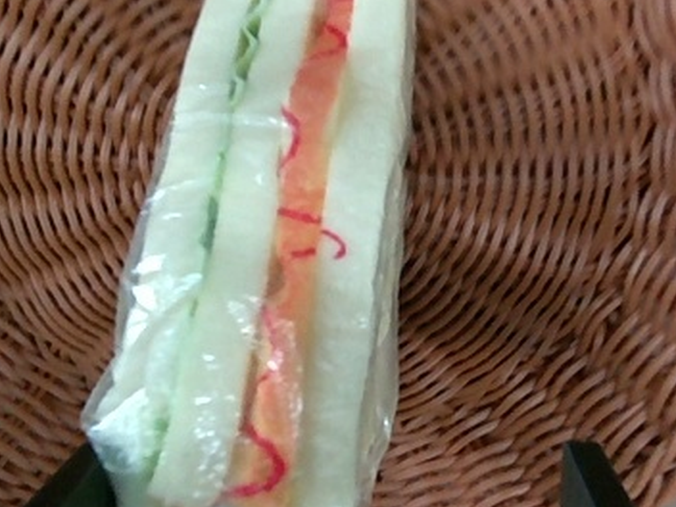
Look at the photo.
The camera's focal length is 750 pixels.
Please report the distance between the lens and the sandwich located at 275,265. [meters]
It's about 0.144 m away.
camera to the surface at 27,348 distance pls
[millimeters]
I'd estimate 265 mm.
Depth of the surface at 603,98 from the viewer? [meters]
Close to 0.211 m.
